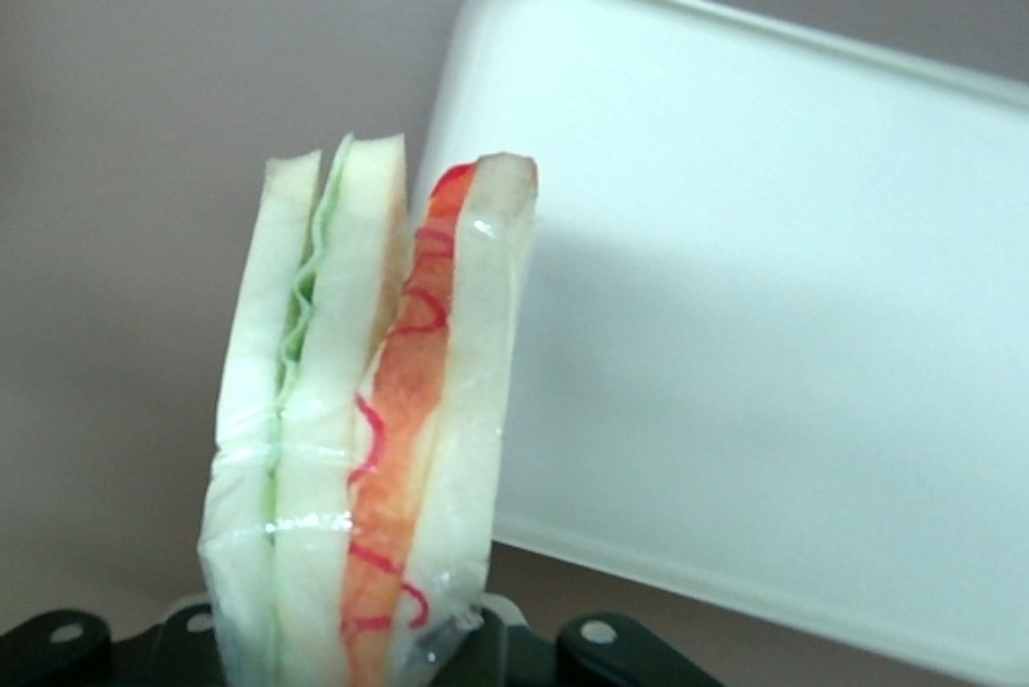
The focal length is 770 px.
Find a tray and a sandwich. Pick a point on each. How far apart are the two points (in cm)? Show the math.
Tray: pixel (768, 323), depth ~ 34.8 cm
Sandwich: pixel (364, 459), depth ~ 10.8 cm
Gap in the image plane ~ 16.9 cm
Depth gap = 34.8 - 10.8 = 24.0 cm
Straight-line distance = sqrt(gap in the image plane**2 + depth gap**2) = sqrt(16.9**2 + 24.0**2) = 29.4 cm
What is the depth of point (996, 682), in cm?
39.1
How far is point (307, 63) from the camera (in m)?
0.338
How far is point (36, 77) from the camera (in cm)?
35.2
